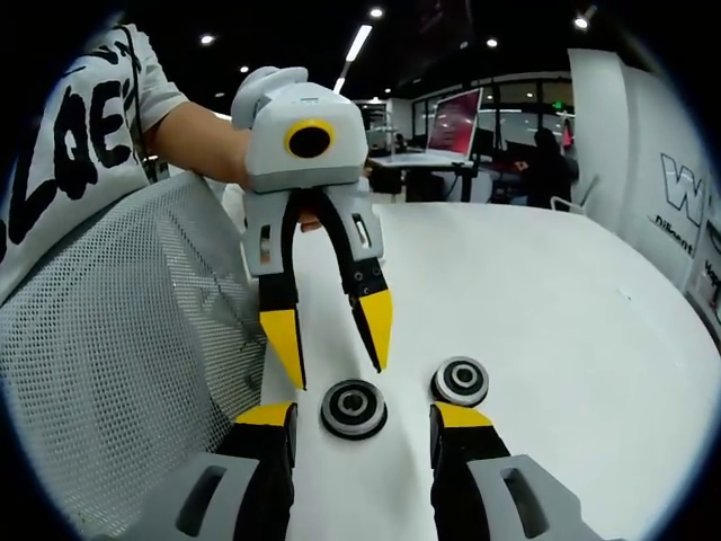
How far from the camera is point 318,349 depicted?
20.4 cm

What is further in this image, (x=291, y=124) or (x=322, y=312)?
(x=322, y=312)

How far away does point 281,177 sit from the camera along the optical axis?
12.2cm

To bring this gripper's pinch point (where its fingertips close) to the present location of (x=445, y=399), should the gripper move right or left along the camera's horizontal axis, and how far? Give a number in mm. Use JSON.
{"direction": "right", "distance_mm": 53}

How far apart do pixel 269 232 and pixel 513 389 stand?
217 mm

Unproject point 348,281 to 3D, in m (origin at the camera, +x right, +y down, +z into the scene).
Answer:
(-0.009, -0.003, 0.144)

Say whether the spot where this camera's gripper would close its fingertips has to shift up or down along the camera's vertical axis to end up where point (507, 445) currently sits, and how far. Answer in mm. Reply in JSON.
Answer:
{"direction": "down", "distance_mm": 51}

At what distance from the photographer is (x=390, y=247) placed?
36.4cm

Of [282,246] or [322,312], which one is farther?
[322,312]

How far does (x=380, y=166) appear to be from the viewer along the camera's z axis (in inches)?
23.19

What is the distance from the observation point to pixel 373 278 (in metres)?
0.143

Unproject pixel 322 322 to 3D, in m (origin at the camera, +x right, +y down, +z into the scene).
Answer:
(-0.041, 0.037, 0.233)

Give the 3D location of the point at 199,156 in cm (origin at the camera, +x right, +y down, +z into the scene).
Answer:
(-18.3, -14.5, 19.0)

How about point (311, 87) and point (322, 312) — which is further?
point (322, 312)

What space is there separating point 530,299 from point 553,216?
58.8 centimetres

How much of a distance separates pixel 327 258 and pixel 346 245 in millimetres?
198

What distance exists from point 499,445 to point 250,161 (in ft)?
0.551

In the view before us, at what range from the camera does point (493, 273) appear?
0.986 ft

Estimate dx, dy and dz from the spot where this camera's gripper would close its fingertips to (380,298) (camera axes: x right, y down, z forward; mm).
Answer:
(6, -55, 16)

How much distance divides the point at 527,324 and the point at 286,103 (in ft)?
0.938

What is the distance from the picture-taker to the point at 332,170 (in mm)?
126

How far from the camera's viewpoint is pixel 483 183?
1583 mm

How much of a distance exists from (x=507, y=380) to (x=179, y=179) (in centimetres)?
37.4

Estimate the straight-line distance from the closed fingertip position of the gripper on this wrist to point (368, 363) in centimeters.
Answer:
6.6

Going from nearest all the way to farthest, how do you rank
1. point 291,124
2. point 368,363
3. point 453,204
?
1. point 291,124
2. point 368,363
3. point 453,204

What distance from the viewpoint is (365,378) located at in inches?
7.05

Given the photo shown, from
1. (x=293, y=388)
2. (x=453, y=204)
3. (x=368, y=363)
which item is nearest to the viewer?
(x=293, y=388)
